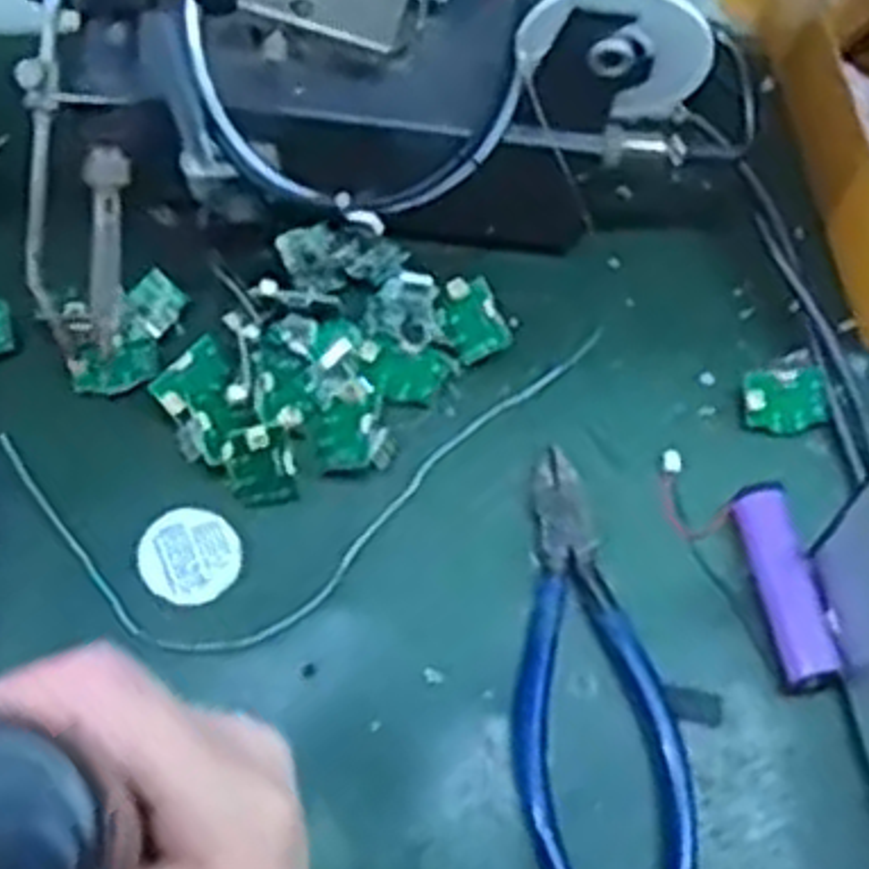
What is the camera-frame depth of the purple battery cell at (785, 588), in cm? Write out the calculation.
Edges: (756, 486), (819, 687)
Actual size across the view ≈ 7.4 cm
Size in the image = √((819 − 756)² + (687 − 486)²) = 211 px
Focal length ≈ 1370 px
Depth = focal length × actual size ÷ size in the image = 1370 × 7.4 ÷ 211 = 48.0 cm
